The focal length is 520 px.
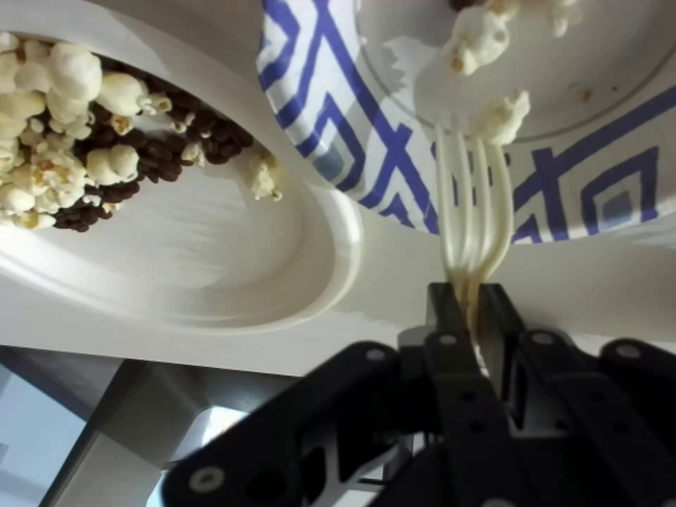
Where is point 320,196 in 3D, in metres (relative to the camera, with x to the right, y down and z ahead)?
(-0.007, -0.023, 0.211)

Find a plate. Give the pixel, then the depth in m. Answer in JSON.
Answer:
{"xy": [239, 243], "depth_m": 0.283}

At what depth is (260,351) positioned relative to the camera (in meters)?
0.406

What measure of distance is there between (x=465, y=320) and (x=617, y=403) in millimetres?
57

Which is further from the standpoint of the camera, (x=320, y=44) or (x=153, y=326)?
(x=153, y=326)

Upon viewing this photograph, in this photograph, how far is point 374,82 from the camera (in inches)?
7.12

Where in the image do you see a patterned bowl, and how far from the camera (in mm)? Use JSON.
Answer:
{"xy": [626, 177], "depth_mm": 161}

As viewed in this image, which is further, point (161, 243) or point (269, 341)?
point (269, 341)

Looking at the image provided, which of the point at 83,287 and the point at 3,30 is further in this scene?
the point at 83,287

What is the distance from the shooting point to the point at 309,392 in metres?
0.106

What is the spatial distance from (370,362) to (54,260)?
0.825ft

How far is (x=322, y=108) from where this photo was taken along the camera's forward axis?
0.551 ft

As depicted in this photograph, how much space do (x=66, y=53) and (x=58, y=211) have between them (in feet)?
0.403

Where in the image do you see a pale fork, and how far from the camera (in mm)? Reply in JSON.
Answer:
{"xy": [486, 255], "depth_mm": 163}

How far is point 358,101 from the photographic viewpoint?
0.179m

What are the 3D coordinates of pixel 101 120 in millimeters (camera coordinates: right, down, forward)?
(-94, -53, 215)

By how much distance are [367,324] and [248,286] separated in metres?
0.081

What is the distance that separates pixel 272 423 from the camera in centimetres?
9.8

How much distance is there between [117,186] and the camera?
0.798ft

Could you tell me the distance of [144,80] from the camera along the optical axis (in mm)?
191
